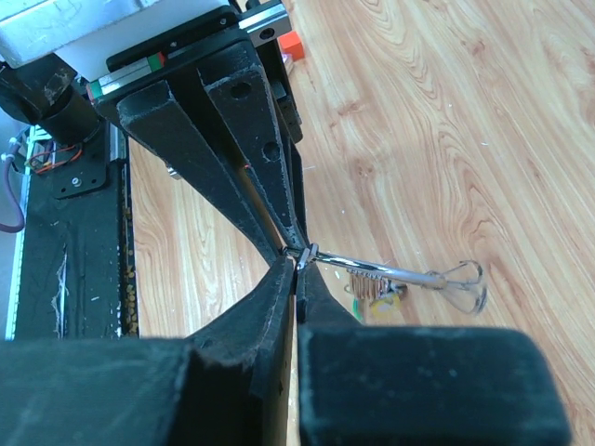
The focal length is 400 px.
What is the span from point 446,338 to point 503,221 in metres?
0.408

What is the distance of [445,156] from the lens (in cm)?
43.4

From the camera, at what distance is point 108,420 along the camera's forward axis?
1.20 inches

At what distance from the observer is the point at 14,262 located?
1.561 ft

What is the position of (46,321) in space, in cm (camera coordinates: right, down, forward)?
(-26.8, 10.5, 43.4)

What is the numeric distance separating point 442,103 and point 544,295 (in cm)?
24.0

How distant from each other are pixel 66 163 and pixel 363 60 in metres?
0.405

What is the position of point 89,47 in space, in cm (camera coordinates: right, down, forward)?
(-7.0, -5.9, 13.6)

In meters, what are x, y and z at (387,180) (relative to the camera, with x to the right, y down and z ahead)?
(0.099, -0.046, 0.435)

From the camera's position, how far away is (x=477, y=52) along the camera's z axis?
0.487m

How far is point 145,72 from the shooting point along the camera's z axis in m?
0.141

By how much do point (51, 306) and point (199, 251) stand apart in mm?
170

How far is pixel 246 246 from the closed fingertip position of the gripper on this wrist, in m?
0.288

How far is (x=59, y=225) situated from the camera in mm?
485

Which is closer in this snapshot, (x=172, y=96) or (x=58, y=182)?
(x=172, y=96)

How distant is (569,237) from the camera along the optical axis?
374 millimetres

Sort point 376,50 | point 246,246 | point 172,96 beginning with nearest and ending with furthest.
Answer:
point 172,96
point 246,246
point 376,50

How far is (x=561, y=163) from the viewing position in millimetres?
406

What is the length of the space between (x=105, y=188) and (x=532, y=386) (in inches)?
21.06

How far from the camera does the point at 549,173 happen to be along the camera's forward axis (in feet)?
1.325

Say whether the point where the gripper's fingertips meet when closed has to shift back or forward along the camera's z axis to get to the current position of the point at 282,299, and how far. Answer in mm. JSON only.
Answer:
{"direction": "back", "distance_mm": 43}

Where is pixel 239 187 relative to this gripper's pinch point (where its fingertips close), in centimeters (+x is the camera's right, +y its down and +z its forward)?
(-2.5, -3.3, 2.7)

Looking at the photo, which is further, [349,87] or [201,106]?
[349,87]

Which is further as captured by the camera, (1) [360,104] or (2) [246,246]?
(1) [360,104]

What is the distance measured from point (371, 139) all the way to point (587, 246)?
0.798 ft

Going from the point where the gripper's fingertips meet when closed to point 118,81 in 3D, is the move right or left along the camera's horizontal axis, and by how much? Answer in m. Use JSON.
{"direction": "left", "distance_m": 0.063}

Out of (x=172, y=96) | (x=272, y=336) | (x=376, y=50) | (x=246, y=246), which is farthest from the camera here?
(x=376, y=50)
